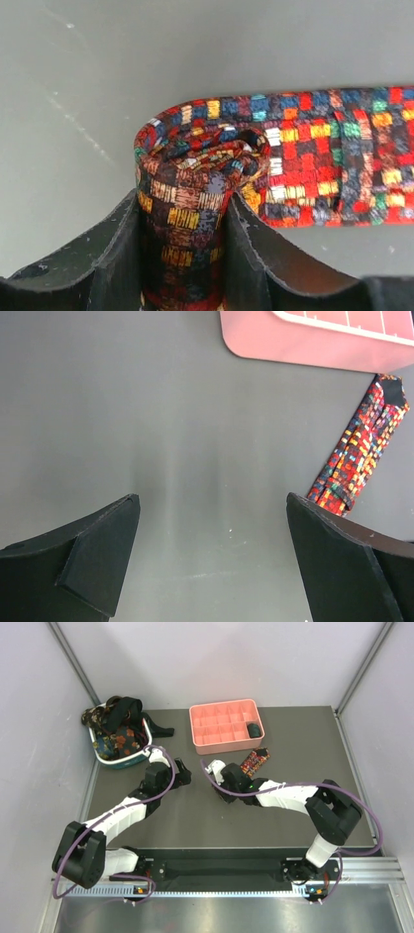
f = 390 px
how far between the red-yellow-dark plaid necktie at (x=373, y=153) and pixel (x=343, y=13)
In centimeters, please. Answer in JSON.
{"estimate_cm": 6.6}

Pixel (x=175, y=307) — depth? In centimeters, please. Answer in JSON.
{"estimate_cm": 11.9}

How far into the scene is the red-yellow-dark plaid necktie at (x=373, y=153), counting from the camera? In centimeters, please. Answer in JSON.
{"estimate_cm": 17.5}

How far back from the lens is pixel (x=169, y=110)? In centimeters, please. Answer in JSON.
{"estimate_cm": 16.3}

Need depth of pixel (x=343, y=13) from the camera. In centimeters, please. Answer in JSON.
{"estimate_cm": 17.7}

Determine the distance from pixel (x=54, y=87) to pixel (x=229, y=51). In centimeters, please. Answer in JSON.
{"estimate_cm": 8.0}

What depth would a depth sensor at the camera report for pixel (x=322, y=84)? In centimeters, please. Answer in JSON.
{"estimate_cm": 18.1}

Pixel (x=175, y=307) and pixel (x=322, y=84): distance? In centimeters, please. Answer in JSON.
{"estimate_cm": 11.9}

